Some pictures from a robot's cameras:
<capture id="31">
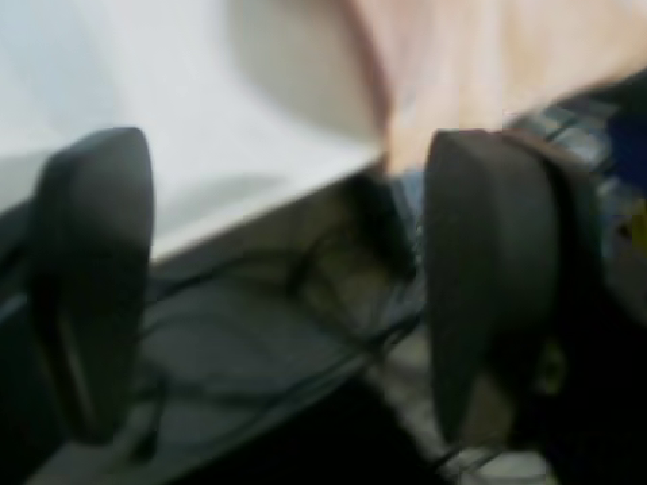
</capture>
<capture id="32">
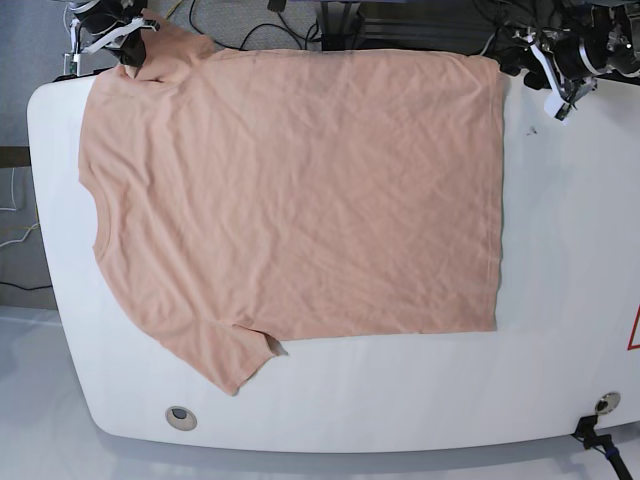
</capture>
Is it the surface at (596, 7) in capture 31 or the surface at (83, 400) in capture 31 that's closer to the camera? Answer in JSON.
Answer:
{"estimate": "surface at (83, 400) in capture 31"}
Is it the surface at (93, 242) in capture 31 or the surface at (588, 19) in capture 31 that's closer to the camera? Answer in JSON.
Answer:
{"estimate": "surface at (93, 242) in capture 31"}
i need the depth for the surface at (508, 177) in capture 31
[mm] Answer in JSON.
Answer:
{"estimate_mm": 87}
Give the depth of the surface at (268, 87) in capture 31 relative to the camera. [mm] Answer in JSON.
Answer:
{"estimate_mm": 127}
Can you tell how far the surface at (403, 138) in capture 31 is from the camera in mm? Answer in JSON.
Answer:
{"estimate_mm": 137}
